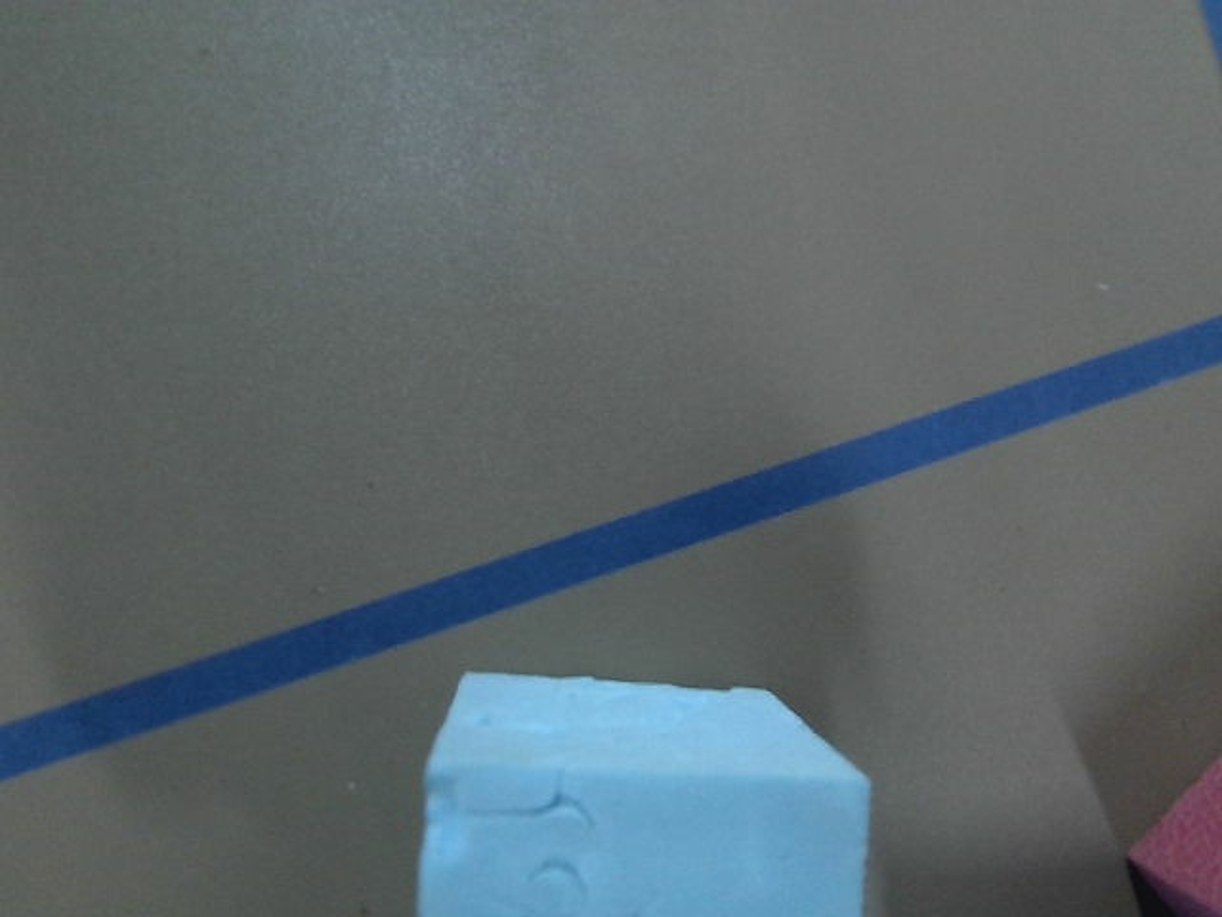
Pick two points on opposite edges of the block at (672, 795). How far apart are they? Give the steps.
Actual span ≈ 5.7 cm
Edge pixels: (428, 795), (867, 795)
Span in pixels = 867 - 428 = 439 px
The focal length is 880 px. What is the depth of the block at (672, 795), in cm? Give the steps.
Depth = focal length × actual span / span in pixels = 880 × 5.7 / 439 = 11.4 cm
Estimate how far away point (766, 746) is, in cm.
13.0
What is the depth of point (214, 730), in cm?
16.5
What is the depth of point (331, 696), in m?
0.167
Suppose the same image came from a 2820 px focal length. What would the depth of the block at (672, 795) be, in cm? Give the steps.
Depth = focal length × actual span / span in pixels = 2820 × 5.7 / 439 = 36.6 cm
